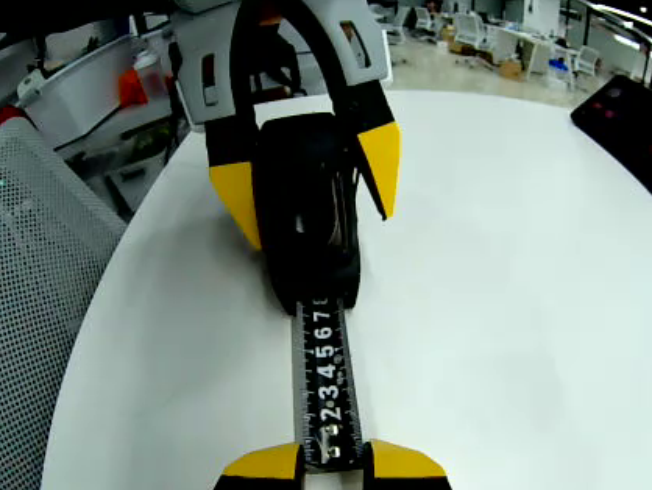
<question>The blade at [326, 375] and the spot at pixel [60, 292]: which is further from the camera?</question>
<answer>the spot at pixel [60, 292]</answer>
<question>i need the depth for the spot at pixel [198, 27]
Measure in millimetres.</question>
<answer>about 129 mm</answer>
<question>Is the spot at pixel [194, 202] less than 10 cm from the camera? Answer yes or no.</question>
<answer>no</answer>
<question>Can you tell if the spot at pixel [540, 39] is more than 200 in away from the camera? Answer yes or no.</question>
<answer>no</answer>
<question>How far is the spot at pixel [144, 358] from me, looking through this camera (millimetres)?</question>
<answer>about 155 mm</answer>
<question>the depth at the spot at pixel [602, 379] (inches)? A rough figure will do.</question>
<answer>about 5 in</answer>
